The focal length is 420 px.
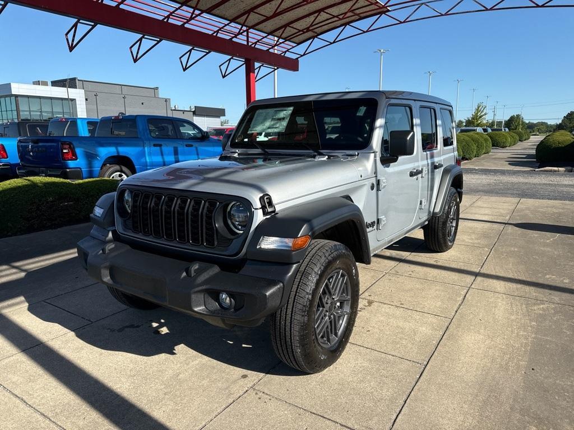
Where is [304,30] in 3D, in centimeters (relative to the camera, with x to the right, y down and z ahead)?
(57, -612, 1392)

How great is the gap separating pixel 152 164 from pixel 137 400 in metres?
7.40

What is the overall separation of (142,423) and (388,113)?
10.3 ft

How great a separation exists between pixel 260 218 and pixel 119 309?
2140mm

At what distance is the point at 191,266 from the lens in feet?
8.20

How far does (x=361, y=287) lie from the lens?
4340 millimetres

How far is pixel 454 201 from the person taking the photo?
18.3 ft

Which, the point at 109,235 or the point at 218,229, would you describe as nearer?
the point at 218,229

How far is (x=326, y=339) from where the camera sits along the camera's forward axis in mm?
2896

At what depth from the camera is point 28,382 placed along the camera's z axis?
2773 mm

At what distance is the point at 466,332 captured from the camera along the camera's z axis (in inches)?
133

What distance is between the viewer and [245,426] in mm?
2354

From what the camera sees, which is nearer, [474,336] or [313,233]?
[313,233]

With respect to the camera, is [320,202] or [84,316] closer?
[320,202]

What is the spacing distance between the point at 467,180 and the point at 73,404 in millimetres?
13669

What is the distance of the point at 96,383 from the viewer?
2750 mm

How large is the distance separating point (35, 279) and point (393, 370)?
3997 mm

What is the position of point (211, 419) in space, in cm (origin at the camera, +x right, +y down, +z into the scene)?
(-44, 117, 241)

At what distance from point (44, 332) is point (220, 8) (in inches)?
406

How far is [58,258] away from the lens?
5.46 metres

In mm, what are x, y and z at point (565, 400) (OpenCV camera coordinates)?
(1685, 1120, 2537)

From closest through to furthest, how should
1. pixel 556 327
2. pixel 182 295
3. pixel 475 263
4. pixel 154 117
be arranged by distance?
pixel 182 295, pixel 556 327, pixel 475 263, pixel 154 117

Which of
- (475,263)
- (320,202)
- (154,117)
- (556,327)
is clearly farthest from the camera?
(154,117)
